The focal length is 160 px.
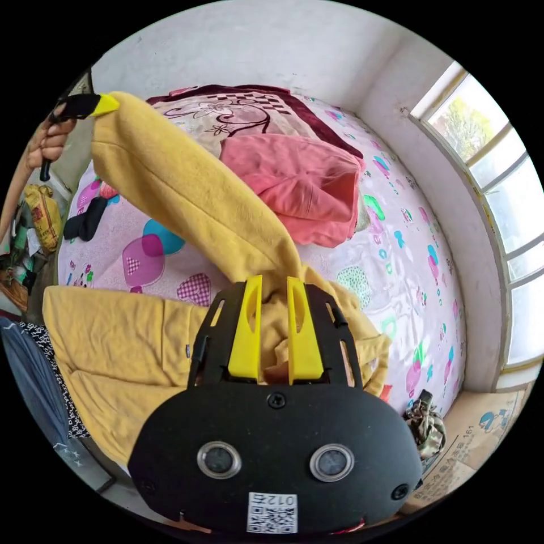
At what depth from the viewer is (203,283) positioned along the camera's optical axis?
387mm

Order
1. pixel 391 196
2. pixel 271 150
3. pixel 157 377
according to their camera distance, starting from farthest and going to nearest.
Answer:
pixel 391 196
pixel 271 150
pixel 157 377

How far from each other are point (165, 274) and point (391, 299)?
2.557 ft

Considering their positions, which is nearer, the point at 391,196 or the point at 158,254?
the point at 158,254

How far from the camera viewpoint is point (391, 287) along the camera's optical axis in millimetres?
535

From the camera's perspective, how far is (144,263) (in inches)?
14.14

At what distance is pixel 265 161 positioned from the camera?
1.055 ft

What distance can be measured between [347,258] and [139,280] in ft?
2.126

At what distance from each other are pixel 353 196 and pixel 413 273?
24.69 inches

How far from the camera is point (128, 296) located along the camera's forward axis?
1.012 feet

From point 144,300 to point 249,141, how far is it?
1.619 feet

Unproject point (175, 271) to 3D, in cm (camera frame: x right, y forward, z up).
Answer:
(-25.3, 37.8, 1.2)

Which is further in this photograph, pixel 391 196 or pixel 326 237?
pixel 391 196

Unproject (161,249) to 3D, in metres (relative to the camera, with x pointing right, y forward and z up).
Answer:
(-0.307, 0.380, 0.074)

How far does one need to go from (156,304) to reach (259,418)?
39.4 centimetres

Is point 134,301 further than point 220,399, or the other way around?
point 134,301

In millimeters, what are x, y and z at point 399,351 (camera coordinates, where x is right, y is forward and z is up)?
(525, 478, -310)

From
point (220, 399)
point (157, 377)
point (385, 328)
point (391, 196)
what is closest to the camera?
point (220, 399)

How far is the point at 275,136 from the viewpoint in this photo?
0.347m

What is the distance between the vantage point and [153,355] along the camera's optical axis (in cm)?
28.8

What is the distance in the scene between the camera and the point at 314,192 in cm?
30.3

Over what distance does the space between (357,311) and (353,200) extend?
266 millimetres

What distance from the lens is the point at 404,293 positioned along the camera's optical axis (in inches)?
21.64
